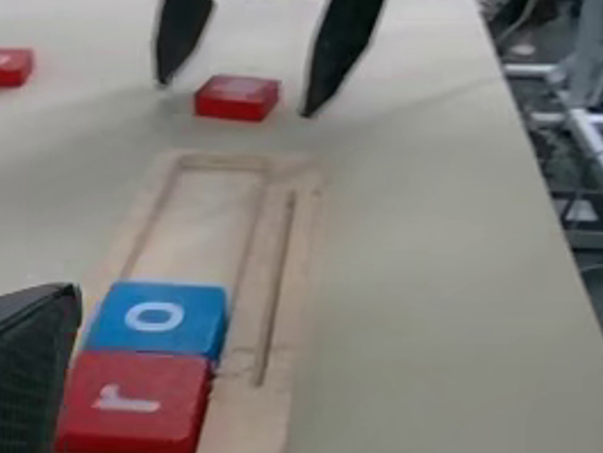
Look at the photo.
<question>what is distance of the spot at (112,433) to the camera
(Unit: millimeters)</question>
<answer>186 millimeters</answer>
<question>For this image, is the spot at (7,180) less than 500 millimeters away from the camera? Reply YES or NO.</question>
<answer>YES</answer>
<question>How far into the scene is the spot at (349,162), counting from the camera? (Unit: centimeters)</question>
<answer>34.0 centimeters</answer>
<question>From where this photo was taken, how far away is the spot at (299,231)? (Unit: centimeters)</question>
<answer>27.7 centimeters</answer>
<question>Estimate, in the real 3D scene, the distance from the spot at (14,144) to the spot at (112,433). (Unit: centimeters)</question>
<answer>19.8 centimeters</answer>
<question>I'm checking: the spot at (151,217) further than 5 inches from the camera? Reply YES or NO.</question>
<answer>YES</answer>
